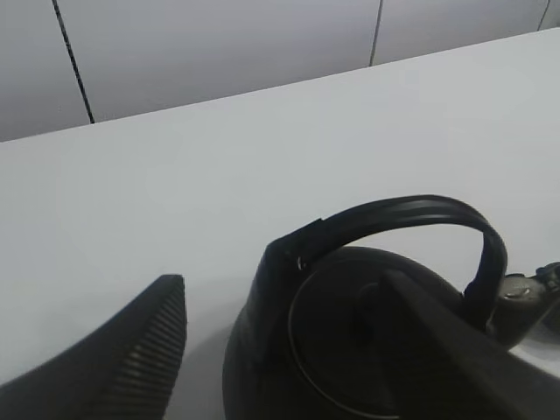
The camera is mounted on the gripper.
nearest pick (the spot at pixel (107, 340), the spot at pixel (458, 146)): spot at pixel (107, 340)
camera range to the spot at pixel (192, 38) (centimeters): 50.7
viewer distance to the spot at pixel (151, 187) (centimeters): 39.7
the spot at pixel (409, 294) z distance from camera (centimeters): 10.3
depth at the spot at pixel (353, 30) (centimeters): 59.2
